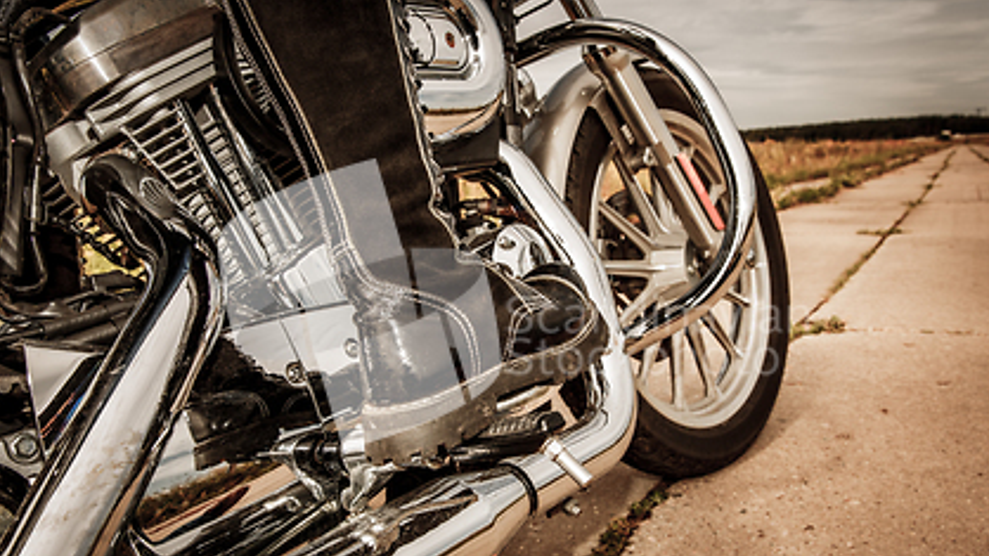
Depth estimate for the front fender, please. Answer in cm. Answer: about 114.9 cm
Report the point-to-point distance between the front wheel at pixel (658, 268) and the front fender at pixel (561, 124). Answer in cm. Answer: about 30.8 cm
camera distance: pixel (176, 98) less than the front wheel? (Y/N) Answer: Y
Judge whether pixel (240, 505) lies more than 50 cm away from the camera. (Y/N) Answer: Y
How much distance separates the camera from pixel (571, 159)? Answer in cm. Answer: about 116.8 cm
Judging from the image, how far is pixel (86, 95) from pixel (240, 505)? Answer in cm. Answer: about 42.7 cm
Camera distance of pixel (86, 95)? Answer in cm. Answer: about 74.6 cm
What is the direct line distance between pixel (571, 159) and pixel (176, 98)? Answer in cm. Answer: about 57.6 cm
